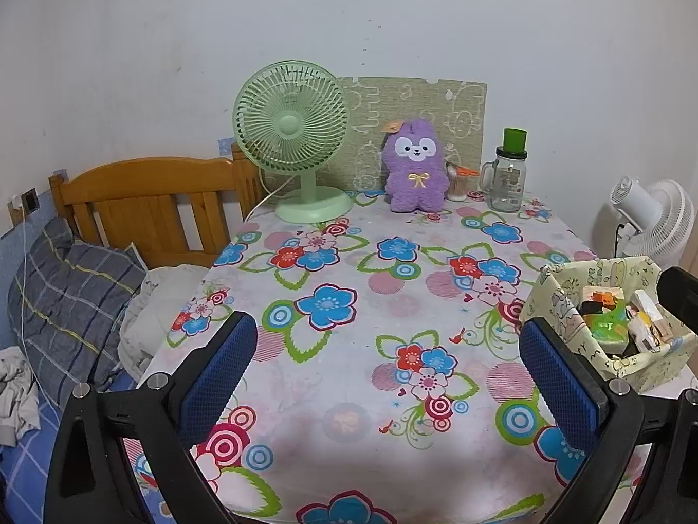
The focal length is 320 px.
Where would you grab the wooden headboard located at 132,200, its left or right side, to pull it in toward the middle of the image?
=> Right.
A crop window starts centred on the image; to bring it closer to the wooden headboard located at 132,200, should it slide left or right?
=> Left.
